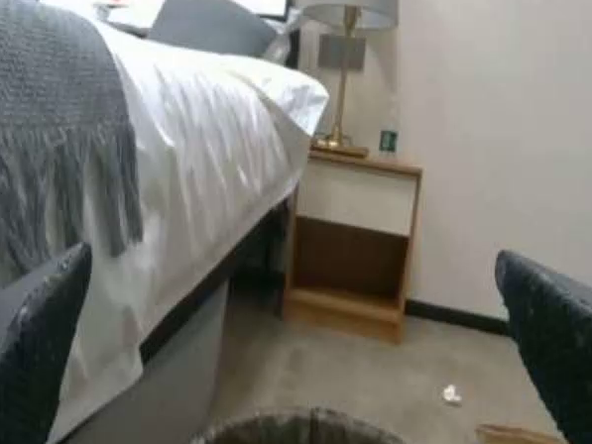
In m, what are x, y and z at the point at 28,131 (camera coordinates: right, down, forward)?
(-0.197, -0.051, 0.335)

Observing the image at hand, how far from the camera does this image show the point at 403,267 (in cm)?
155.4

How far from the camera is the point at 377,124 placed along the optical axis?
1735 mm

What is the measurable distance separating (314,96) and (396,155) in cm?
46.6

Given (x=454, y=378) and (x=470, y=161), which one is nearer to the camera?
(x=454, y=378)

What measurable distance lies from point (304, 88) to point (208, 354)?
1.861 feet

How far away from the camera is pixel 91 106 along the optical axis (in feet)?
1.38

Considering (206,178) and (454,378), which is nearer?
(206,178)

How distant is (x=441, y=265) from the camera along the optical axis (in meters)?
1.80

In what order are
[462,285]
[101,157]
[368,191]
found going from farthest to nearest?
[462,285]
[368,191]
[101,157]

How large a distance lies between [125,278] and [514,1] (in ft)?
5.24

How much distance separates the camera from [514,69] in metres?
1.70

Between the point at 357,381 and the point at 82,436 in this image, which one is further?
the point at 357,381

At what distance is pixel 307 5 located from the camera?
1579 mm

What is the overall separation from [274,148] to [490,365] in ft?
2.83

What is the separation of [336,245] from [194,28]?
2.366ft

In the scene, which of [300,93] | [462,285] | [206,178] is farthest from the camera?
[462,285]

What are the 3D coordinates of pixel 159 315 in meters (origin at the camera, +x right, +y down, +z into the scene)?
(-0.183, 0.094, 0.625)

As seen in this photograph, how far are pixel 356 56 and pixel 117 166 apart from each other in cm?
139.3

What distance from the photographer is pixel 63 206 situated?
37.3 cm

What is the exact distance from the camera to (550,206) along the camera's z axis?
5.701ft

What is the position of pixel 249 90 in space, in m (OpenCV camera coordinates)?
(-0.113, -0.235, 1.159)

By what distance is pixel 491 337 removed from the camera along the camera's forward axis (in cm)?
176.5
